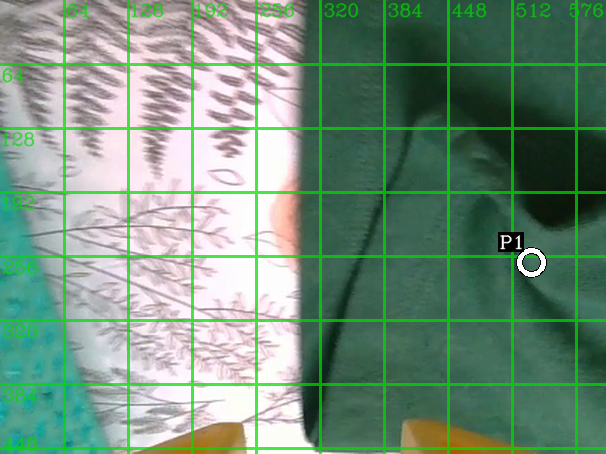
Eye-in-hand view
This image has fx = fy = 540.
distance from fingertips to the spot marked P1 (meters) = 0.10
